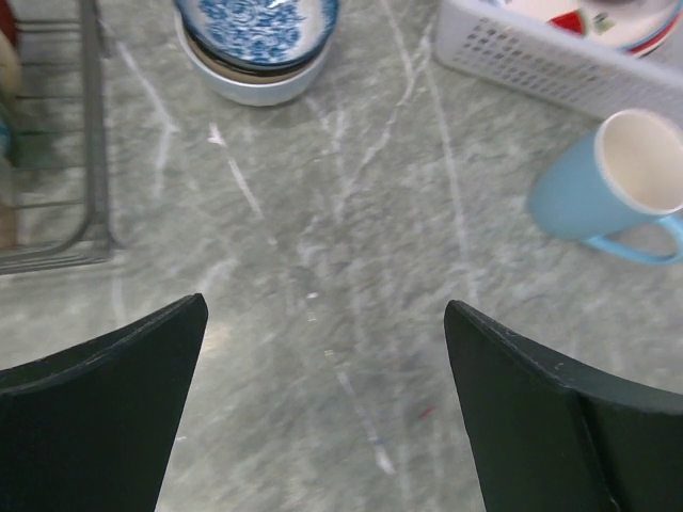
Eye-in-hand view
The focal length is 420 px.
**How far from the camera would you say the spot at pixel column 411, row 47 is, in cm?**
around 41.7 centimeters

**Looking at this photo, what's the depth of the spot at pixel column 591, row 336, in cm?**
around 37.3 centimeters

**Using depth, how far is the spot at pixel column 351, row 94 from the spot at pixel column 508, row 495, in cm?**
around 36.7 centimeters

**What's the range from the camera to the spot at pixel column 330, row 160, in cm?**
around 37.3 centimeters

**How much distance lies between the spot at pixel column 591, row 336 and the spot at pixel column 411, row 47, point to point, in cm?**
around 32.5 centimeters

**From the camera's point of view, which is nearer: the spot at pixel column 432, row 46 or the spot at pixel column 508, row 495?**
the spot at pixel column 508, row 495

**Tell me how far it is between the spot at pixel column 656, row 134 and the spot at pixel column 330, row 160. Answer in cm.**
around 25.9 centimeters

**whats closer to the camera the spot at pixel column 656, row 134 or the spot at pixel column 351, row 94**
the spot at pixel column 656, row 134

